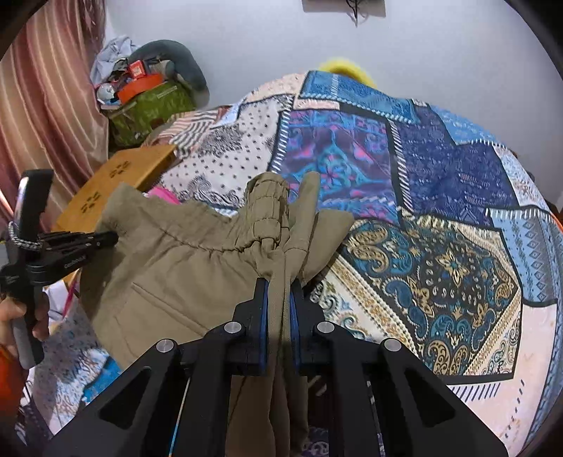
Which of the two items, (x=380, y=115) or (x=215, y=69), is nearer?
(x=380, y=115)

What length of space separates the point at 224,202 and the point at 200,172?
7.7 centimetres

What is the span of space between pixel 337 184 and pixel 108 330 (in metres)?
0.331

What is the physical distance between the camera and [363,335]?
0.362 ft

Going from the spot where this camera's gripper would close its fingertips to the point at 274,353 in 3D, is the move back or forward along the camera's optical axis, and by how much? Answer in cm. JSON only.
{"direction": "back", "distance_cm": 3.6}

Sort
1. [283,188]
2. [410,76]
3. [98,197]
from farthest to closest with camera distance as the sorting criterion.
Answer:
[410,76] → [98,197] → [283,188]

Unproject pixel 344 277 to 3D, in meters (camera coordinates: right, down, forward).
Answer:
(0.048, 0.030, 0.141)

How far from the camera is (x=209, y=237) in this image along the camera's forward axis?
18.1 cm

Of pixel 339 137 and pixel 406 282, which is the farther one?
pixel 339 137

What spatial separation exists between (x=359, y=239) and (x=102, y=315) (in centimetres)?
26.8

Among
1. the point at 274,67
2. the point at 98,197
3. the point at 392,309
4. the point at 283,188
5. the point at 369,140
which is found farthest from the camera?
the point at 274,67

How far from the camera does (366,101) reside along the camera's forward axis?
1.164 feet

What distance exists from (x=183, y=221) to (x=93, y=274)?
5.70 inches

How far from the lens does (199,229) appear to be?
0.633 feet

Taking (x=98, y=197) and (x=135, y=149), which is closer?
(x=98, y=197)

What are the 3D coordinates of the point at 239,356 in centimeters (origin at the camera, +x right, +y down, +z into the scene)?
(-1.2, 4.3, 6.6)

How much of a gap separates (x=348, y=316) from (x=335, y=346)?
6.4 centimetres

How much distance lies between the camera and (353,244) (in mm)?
157

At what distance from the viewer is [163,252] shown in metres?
0.186

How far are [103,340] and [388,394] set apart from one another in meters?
0.233

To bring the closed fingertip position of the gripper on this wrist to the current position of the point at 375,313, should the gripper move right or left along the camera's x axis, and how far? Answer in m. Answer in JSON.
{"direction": "right", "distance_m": 0.061}

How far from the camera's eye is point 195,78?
3.387 feet

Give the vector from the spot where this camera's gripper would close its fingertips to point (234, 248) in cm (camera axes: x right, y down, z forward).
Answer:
(-3.0, -2.5, 2.3)

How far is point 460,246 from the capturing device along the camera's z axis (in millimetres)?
149

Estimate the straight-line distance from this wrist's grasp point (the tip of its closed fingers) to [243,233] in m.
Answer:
0.049

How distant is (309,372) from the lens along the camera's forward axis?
65mm

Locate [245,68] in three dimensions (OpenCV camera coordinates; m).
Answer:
(-0.175, -0.972, 0.998)
